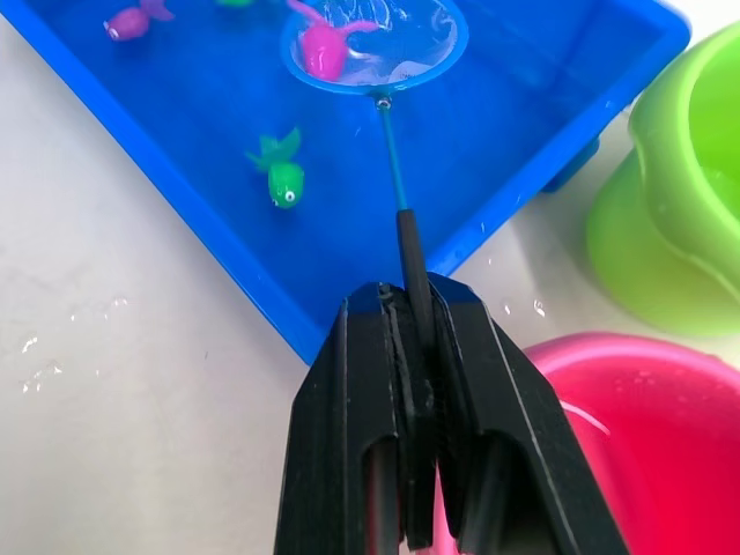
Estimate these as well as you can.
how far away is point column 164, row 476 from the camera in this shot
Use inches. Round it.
Looks like 8 inches.
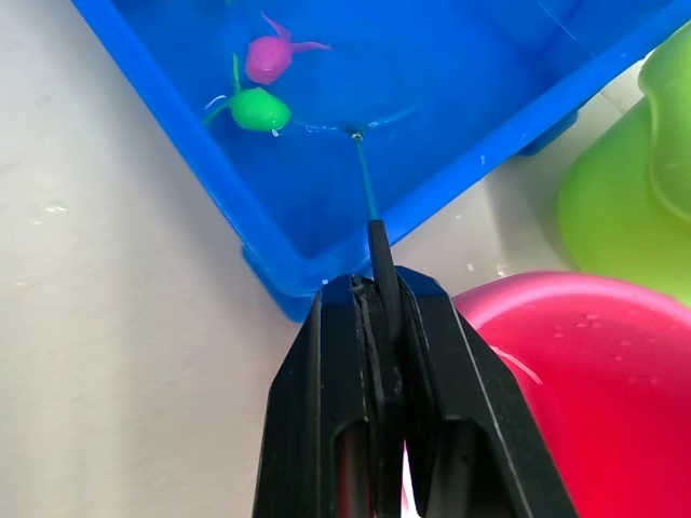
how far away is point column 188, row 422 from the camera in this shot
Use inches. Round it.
Looks like 7 inches.
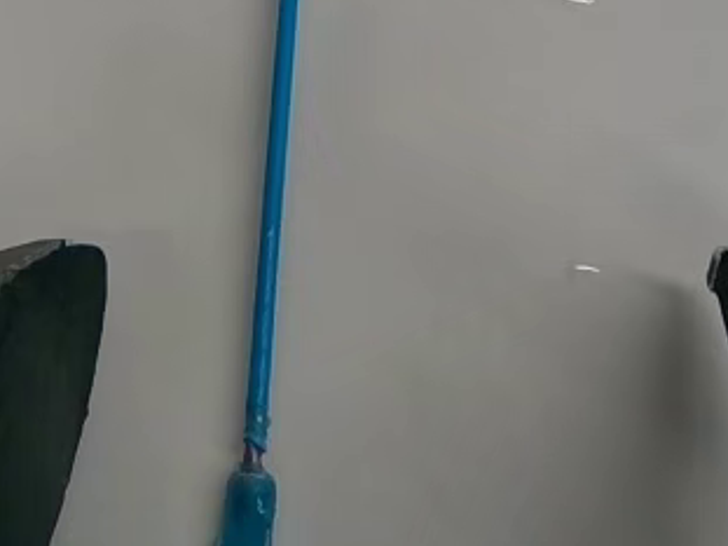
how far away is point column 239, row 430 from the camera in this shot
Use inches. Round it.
Looks like 4 inches.
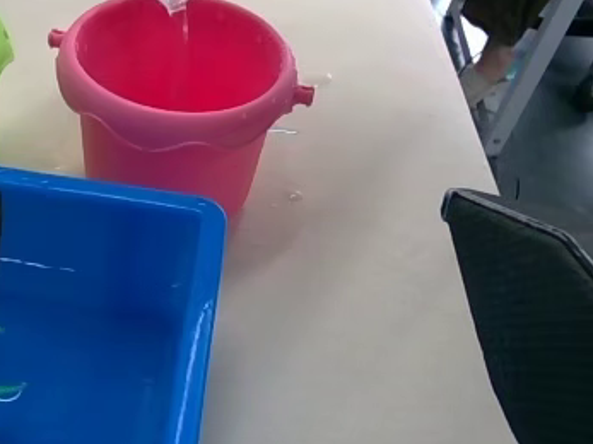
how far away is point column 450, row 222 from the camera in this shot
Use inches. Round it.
Looks like 4 inches.
